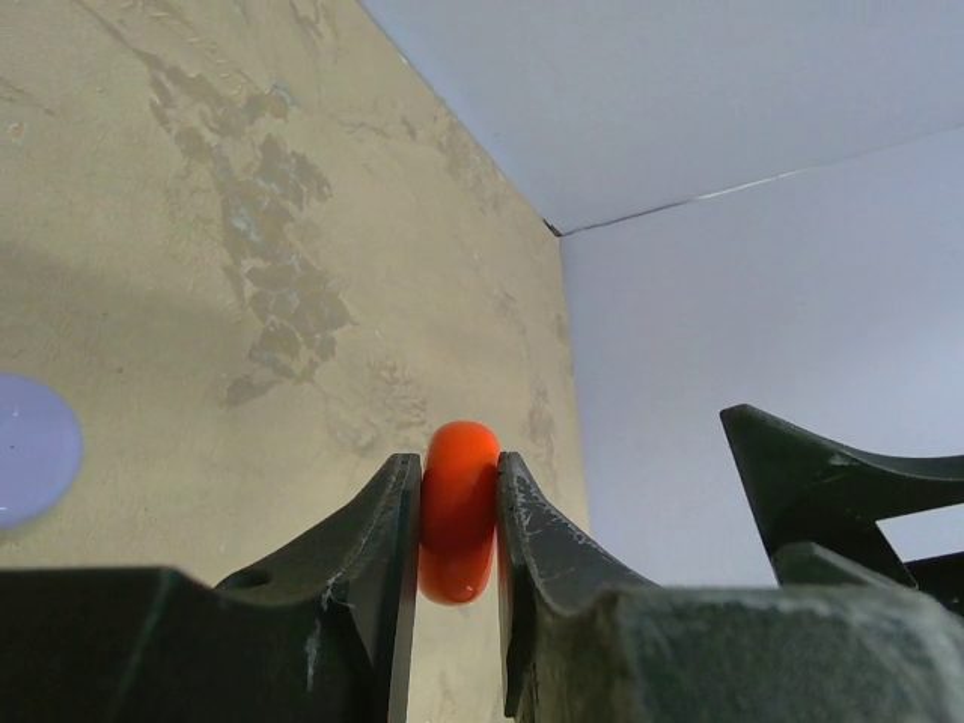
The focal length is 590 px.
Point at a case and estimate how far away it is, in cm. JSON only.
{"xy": [457, 512], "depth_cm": 14.0}
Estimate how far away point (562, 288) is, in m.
0.854
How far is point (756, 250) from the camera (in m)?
0.785
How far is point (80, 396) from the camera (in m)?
0.219
